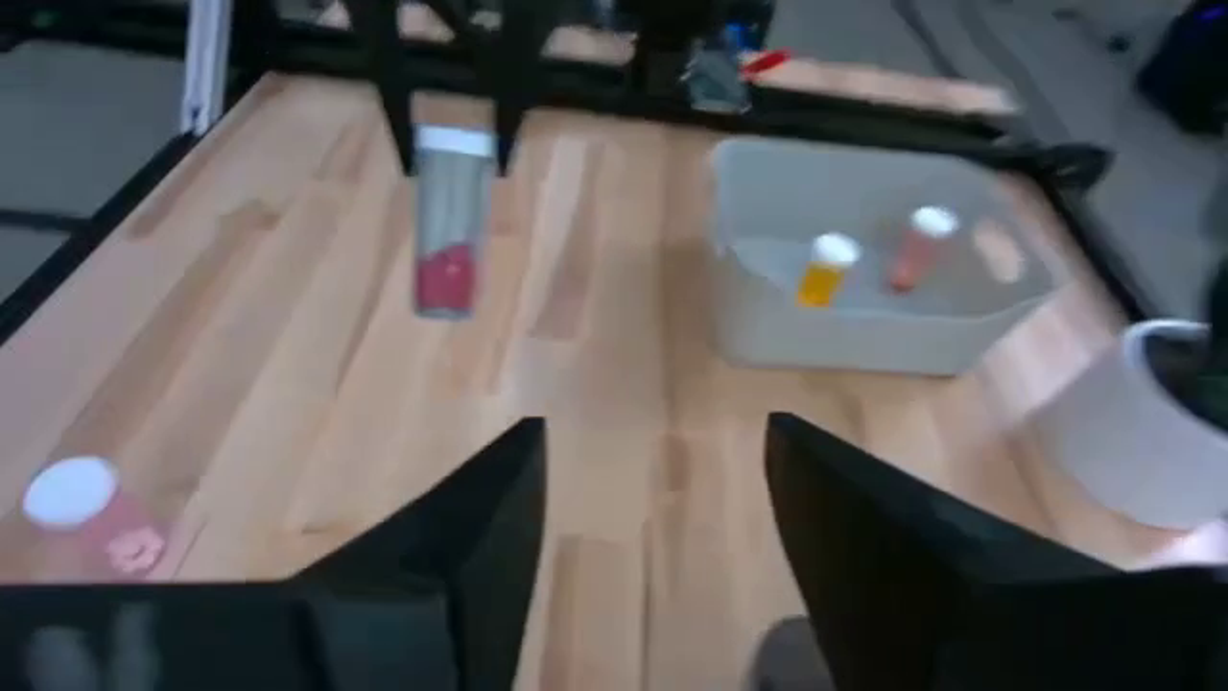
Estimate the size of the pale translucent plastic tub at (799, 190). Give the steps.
Real size ≈ 20.1 cm
Opposite edges: (712, 250), (1045, 265)
Size in the image = √((1045 - 712)² + (265 - 250)²) = 333 px
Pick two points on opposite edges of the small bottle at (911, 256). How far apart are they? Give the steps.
Real size ≈ 6.2 cm
Opposite edges: (893, 287), (943, 207)
Size in the image = √((943 - 893)² + (287 - 207)²) = 94 px
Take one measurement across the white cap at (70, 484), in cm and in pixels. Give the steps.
Real size ≈ 2.6 cm
Opposite edges: (70, 459), (70, 528)
Size in the image = 528 - 459 = 69 px
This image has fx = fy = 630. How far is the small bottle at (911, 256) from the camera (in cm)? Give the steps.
Distance = focal length × real size / size in the image = 630 × 6.2 / 94 = 41.6 cm
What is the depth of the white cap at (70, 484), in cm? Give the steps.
Distance = focal length × real size / size in the image = 630 × 2.6 / 69 = 23.7 cm
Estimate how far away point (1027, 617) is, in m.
0.05
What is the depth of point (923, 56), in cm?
296.4
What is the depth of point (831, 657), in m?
0.08
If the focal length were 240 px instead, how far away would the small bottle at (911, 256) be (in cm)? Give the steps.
Distance = focal length × real size / size in the image = 240 × 6.2 / 94 = 15.8 cm
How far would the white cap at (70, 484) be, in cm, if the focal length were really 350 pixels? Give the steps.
Distance = focal length × real size / size in the image = 350 × 2.6 / 69 = 13.2 cm
